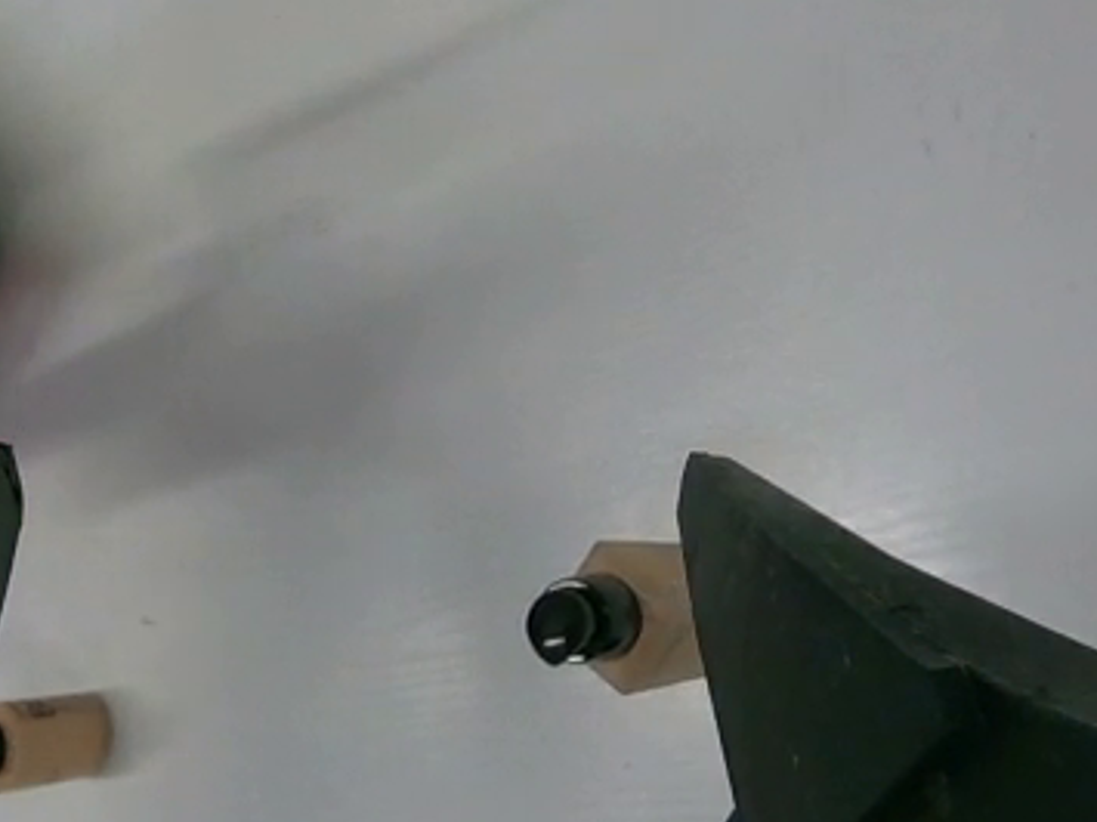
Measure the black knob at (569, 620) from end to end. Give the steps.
Real size ≈ 3.1 cm
Opposite edges: (526, 627), (639, 611)
Size in the image = √((639 - 526)² + (627 - 611)²) = 114 px
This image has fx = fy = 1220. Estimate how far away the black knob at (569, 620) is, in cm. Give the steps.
Distance from the camera = focal length · real size / size in the image = 1220 · 3.1 / 114 = 33.2 cm
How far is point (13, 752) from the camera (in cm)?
48.8
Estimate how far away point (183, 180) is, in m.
0.56
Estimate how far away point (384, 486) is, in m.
0.47
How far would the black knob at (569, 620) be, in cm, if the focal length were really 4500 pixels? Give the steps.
Distance from the camera = focal length · real size / size in the image = 4500 · 3.1 / 114 = 122.4 cm
